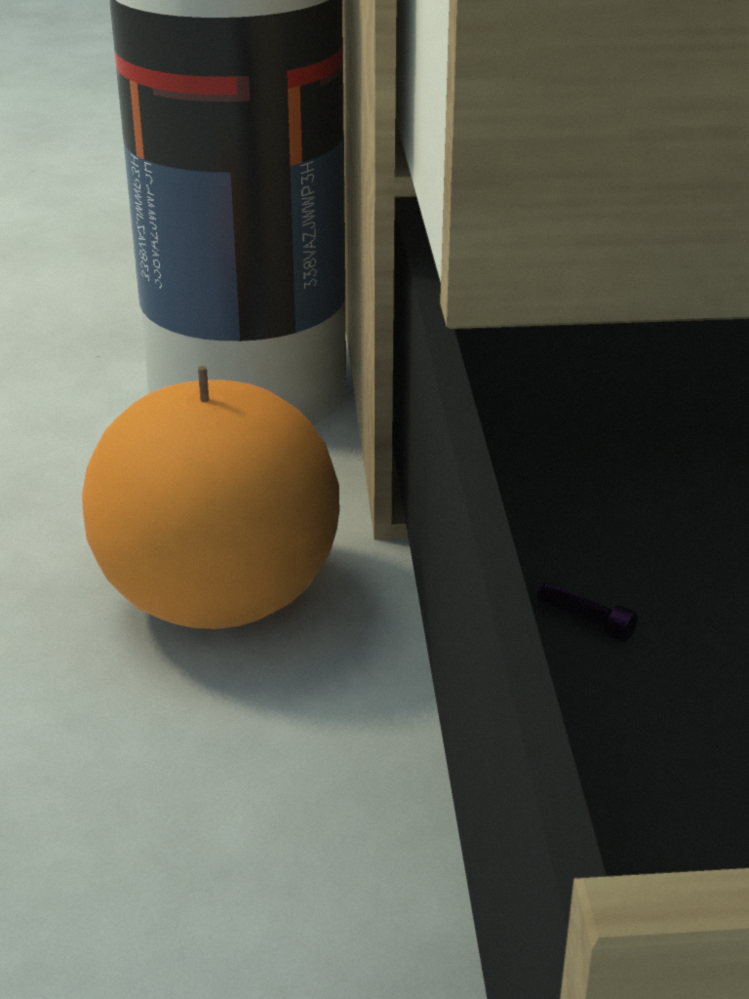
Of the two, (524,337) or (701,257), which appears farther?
(524,337)

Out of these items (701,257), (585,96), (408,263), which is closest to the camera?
(585,96)

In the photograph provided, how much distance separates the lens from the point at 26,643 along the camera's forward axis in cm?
41.8

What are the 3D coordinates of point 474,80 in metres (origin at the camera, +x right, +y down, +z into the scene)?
(0.020, -0.084, 0.284)

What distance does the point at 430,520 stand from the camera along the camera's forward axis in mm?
383

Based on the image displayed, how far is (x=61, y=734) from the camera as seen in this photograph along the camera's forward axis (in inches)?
15.17

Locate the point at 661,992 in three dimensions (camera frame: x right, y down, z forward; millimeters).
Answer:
(39, 66, 191)

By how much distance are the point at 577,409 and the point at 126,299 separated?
0.721ft

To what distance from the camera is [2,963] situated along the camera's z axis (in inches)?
12.68

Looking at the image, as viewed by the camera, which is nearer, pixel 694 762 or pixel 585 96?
pixel 585 96

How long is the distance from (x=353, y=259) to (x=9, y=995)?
28.9 centimetres

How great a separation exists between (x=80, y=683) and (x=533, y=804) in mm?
199

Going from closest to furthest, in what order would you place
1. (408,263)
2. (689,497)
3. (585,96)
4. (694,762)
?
(585,96)
(694,762)
(408,263)
(689,497)

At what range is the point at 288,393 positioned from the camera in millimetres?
510

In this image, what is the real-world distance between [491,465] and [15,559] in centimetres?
19.5

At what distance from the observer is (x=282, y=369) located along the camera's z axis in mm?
503

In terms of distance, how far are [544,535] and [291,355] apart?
0.382 feet

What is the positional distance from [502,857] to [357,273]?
0.870 ft

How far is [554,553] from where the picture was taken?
44.2 cm

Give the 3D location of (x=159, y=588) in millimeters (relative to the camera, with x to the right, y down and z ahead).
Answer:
(-59, 25, 391)

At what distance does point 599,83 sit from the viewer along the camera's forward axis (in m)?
0.286

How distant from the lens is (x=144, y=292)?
19.83 inches

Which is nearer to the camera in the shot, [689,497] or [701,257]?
[701,257]
